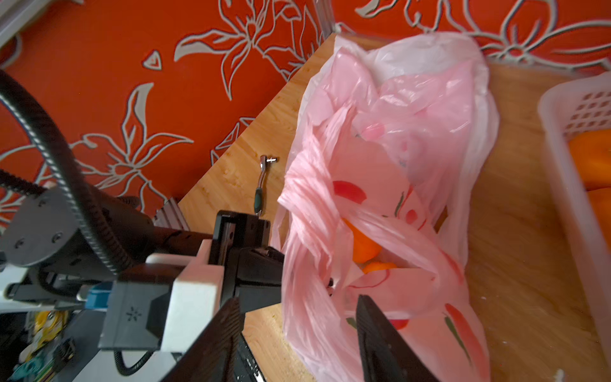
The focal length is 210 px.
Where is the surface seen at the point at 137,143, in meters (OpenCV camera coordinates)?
(-0.413, -0.101, 0.545)

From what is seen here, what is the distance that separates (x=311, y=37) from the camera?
72.3 cm

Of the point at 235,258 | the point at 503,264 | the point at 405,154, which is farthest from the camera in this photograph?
the point at 405,154

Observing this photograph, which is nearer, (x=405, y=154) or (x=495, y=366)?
(x=495, y=366)

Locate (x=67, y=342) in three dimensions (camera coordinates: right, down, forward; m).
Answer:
(-0.606, 0.382, 0.559)

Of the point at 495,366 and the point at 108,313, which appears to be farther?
the point at 495,366

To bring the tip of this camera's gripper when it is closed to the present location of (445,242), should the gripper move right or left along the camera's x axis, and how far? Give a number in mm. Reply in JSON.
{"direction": "right", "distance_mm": 222}

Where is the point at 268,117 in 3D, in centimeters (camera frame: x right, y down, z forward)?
(-9.3, -19.4, 64.9)

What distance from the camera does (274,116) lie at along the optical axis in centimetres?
64.0

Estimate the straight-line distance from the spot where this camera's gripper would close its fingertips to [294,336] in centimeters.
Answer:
2.9

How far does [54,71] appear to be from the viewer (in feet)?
1.318

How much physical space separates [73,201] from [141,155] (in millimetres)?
571

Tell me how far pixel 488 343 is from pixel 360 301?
12.56 inches

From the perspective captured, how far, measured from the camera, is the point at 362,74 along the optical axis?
449mm

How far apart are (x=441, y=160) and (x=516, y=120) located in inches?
6.22

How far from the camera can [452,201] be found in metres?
0.337

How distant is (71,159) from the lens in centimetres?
9.3

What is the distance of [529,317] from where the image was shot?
272mm

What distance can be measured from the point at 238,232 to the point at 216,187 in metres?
0.451

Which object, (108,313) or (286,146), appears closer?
(108,313)

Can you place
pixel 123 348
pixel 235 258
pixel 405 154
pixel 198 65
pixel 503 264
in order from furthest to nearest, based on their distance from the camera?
1. pixel 198 65
2. pixel 405 154
3. pixel 503 264
4. pixel 235 258
5. pixel 123 348

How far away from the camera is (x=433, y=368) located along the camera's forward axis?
0.149 m

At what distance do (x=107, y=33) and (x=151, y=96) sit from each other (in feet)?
0.413

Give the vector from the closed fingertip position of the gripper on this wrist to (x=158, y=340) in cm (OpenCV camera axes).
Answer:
(-6.6, 1.6, 0.4)

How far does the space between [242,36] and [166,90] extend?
243mm

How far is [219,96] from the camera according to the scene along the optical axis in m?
0.621

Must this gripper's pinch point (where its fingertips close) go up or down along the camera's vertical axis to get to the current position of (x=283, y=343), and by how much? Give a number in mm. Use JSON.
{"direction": "down", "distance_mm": 204}
